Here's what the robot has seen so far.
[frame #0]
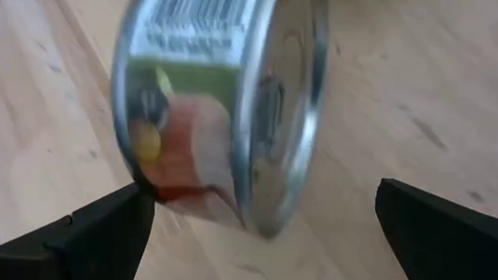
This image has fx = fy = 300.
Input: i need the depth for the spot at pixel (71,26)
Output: approx. 20 cm
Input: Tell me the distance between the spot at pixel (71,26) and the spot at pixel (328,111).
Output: approx. 18 cm
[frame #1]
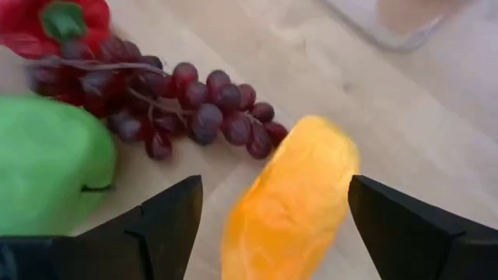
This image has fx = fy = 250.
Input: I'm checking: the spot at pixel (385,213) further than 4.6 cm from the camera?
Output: yes
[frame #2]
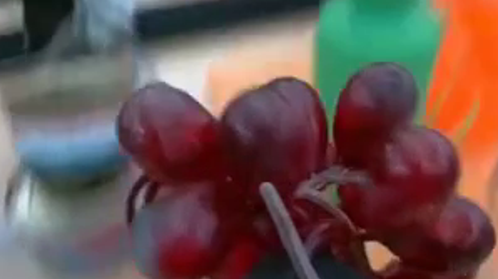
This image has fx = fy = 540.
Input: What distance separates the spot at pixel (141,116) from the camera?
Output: approx. 12 cm
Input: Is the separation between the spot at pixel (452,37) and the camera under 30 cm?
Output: no
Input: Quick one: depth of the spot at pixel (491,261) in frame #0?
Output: approx. 6 cm
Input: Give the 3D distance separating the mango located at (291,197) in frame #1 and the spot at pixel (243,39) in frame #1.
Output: approx. 14 cm
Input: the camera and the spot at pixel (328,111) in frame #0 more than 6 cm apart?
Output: yes
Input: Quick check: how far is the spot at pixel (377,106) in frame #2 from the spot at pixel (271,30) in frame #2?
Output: approx. 47 cm
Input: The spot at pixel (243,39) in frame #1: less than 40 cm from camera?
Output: yes
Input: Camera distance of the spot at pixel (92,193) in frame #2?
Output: approx. 33 cm
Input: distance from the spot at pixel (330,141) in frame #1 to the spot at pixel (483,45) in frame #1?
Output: approx. 18 cm
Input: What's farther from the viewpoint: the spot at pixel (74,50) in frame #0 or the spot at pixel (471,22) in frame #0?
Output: the spot at pixel (74,50) in frame #0
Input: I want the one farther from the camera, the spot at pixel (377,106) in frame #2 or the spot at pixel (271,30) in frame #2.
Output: the spot at pixel (271,30) in frame #2
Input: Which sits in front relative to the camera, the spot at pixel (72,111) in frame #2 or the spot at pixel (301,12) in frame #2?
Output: the spot at pixel (72,111) in frame #2
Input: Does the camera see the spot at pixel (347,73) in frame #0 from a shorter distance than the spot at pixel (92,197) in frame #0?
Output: yes
